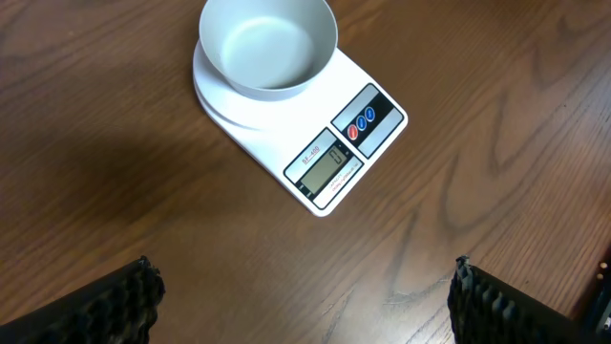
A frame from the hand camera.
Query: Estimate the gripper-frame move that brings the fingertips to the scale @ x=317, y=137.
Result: right: 1.0 cm, then down: 3.6 cm, then forward: 23.0 cm
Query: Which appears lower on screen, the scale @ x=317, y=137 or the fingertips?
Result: the fingertips
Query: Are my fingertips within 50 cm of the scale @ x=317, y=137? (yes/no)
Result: yes
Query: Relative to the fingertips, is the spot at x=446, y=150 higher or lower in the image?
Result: higher
